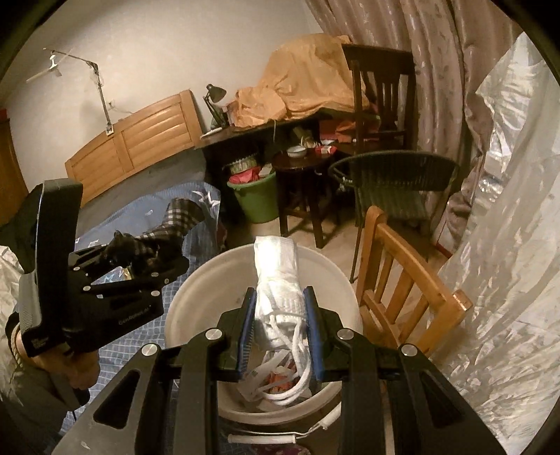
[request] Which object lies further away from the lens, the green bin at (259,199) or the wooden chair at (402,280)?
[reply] The green bin.
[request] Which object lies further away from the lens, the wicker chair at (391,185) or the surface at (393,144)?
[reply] The surface at (393,144).
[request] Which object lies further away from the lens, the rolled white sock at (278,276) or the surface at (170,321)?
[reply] The surface at (170,321).
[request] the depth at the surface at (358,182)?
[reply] 64.7 centimetres.
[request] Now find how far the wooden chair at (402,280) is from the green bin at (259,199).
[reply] 107.3 centimetres.
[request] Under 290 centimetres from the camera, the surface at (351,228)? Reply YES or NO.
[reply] YES.
